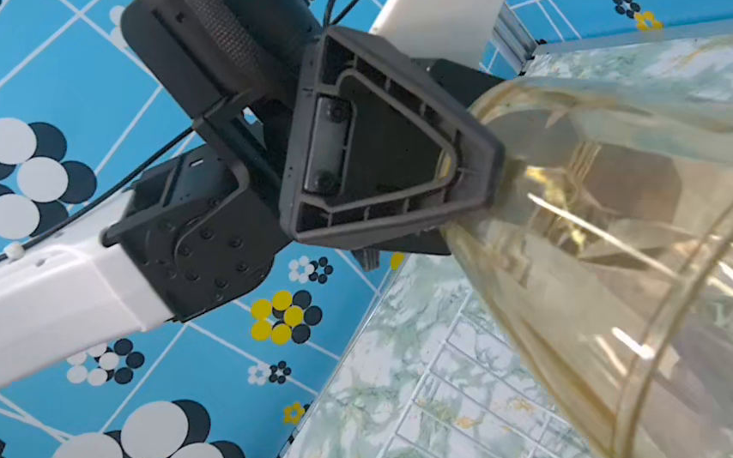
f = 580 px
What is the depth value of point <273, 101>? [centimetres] 27.3 cm
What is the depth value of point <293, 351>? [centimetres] 85.0 cm
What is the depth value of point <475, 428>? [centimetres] 54.0 cm
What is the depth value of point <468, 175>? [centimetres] 14.5 cm
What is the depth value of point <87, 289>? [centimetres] 29.9 cm
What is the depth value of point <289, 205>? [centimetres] 19.1 cm
